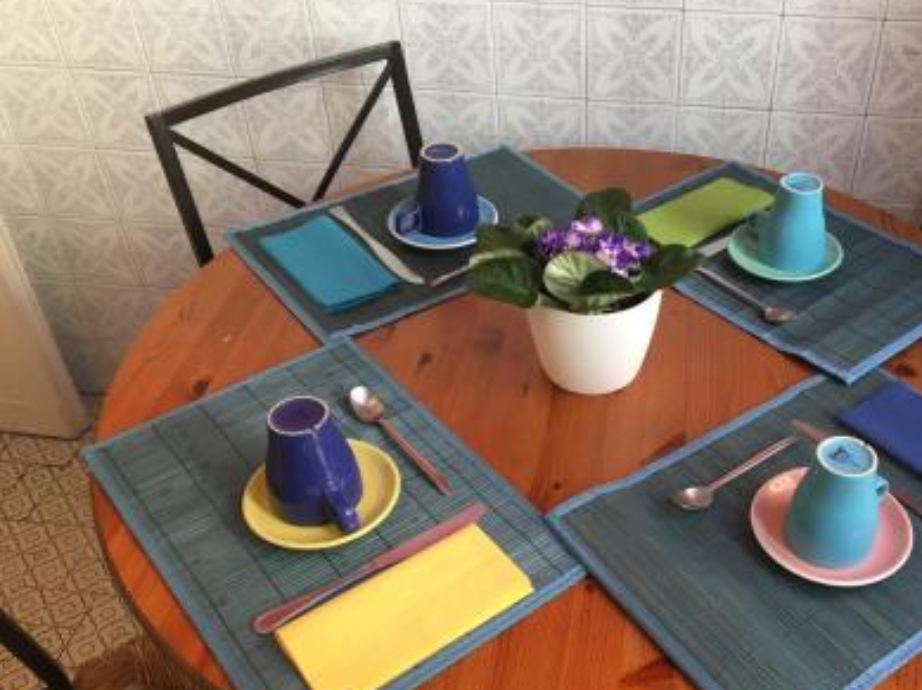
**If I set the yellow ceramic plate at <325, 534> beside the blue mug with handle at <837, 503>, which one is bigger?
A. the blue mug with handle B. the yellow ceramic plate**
B

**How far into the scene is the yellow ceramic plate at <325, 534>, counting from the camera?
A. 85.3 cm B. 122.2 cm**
B

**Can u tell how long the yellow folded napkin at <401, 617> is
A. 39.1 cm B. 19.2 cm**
B

